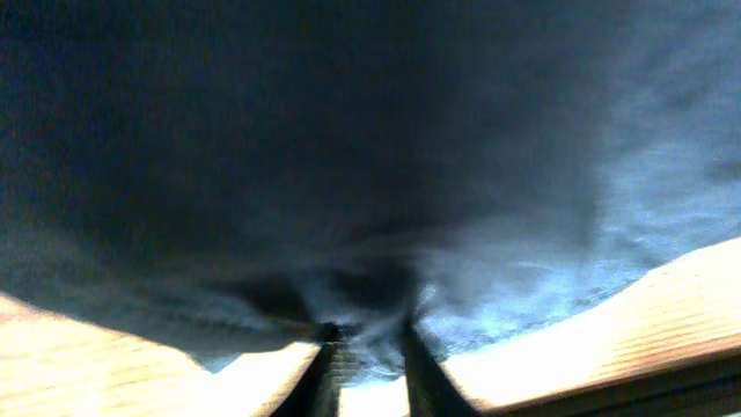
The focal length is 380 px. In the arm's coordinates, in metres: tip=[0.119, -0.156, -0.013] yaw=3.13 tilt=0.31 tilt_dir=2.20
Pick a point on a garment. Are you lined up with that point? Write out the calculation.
Garment: pixel (294, 166)
Where the gripper would land: (365, 315)
Error right in the picture ≈ -0.014 m
Error up in the picture ≈ 0.044 m
Picture right, in the arm's axes = (cos(yaw), sin(yaw)) = (cos(3.13), sin(3.13)) = (-1.000, 0.012)
Picture up, in the arm's axes = (-sin(yaw), cos(yaw)) = (-0.012, -1.000)
Move = error right × picture right + error up × picture up = -0.014 × (-1.000, 0.012) + 0.044 × (-0.012, -1.000) = (0.013, -0.044) m
New position = tip + move = (0.119, -0.156) + (0.013, -0.044) = (0.132, -0.200) m
Distance to move = √(0.013² + (-0.044)²) = 0.046 m
Lined up (within 0.02 m)? 0.046 ≥ 0.02, so no
